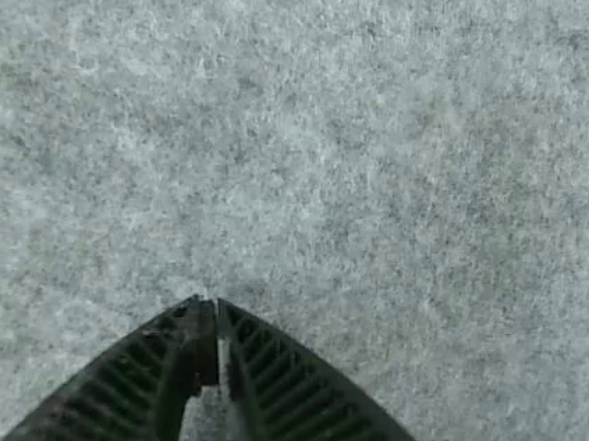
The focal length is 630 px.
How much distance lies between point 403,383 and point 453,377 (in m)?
0.01

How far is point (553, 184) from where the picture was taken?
6.44 inches

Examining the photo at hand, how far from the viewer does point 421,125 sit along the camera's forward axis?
0.518ft

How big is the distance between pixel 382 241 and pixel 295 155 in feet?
0.10

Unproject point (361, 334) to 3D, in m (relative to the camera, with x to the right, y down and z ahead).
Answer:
(0.016, 0.027, 0.152)

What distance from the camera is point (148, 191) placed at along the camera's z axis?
0.465 ft

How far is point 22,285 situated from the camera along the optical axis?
0.13m

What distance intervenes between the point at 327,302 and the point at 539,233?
2.24 inches

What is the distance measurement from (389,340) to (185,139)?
68 millimetres

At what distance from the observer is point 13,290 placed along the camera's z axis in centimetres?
13.2

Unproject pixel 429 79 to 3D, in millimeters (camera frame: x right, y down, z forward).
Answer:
(33, -35, 159)

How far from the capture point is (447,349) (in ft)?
0.51

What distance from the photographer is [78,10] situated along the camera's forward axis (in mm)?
142

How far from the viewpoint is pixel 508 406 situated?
0.521 ft

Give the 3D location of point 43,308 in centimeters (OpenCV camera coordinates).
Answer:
(-5.4, 1.9, 13.4)

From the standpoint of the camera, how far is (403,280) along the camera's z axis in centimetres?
15.5

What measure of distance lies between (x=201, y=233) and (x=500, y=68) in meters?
0.09

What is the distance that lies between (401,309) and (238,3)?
0.08m
